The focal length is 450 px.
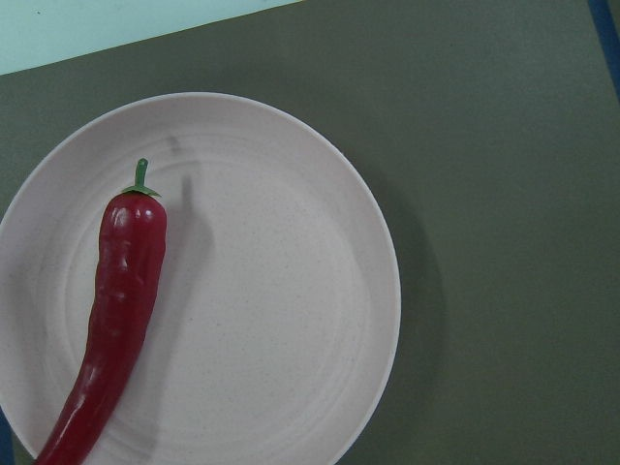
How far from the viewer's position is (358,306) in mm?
248

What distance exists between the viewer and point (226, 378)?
0.826 feet

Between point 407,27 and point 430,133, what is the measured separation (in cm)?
6.9

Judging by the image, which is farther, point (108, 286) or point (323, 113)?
point (323, 113)

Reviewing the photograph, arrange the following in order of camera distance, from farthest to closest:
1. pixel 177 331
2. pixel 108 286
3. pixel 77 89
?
pixel 77 89 > pixel 177 331 > pixel 108 286

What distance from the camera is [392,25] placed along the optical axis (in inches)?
10.89

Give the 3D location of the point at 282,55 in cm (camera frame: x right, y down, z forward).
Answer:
(-1.7, -11.1, 28.0)

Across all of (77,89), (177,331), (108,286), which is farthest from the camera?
(77,89)

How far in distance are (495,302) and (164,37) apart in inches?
10.18

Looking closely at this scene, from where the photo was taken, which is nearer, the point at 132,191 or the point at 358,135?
the point at 132,191

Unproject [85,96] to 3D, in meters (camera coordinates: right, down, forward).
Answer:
(-0.143, -0.088, 0.286)

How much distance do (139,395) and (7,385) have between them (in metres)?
0.068

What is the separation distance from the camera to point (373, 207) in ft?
0.773

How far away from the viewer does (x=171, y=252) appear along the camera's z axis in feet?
0.866

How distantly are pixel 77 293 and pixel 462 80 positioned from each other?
0.849ft

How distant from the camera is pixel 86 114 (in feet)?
0.934

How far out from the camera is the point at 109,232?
0.779ft

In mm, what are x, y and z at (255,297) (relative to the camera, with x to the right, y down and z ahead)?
(-31, 36, 257)

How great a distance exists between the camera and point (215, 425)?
0.813 ft

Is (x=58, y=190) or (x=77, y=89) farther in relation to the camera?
(x=77, y=89)

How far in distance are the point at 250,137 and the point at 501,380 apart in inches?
7.67

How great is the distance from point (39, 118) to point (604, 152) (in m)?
0.344

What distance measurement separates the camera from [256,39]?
28.2 cm
